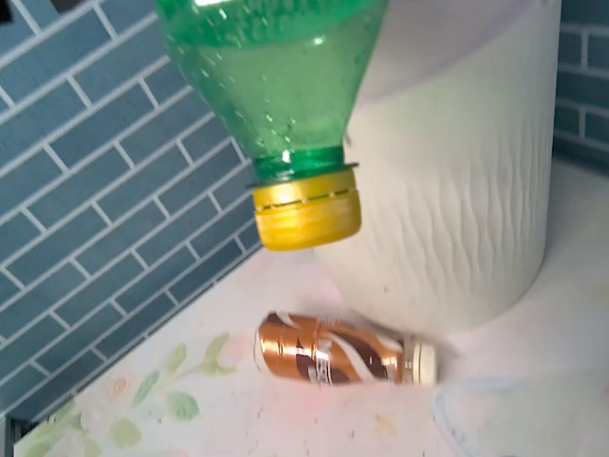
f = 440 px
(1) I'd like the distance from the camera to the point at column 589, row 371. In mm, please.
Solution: 365 millimeters.
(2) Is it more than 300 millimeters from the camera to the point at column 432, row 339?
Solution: Yes.
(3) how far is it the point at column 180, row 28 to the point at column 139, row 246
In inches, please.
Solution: 20.3 inches.
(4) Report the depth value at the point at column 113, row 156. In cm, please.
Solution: 51.5 centimeters.
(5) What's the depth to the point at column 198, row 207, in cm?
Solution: 60.4 centimeters.
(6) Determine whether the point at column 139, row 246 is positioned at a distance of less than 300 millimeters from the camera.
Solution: No.
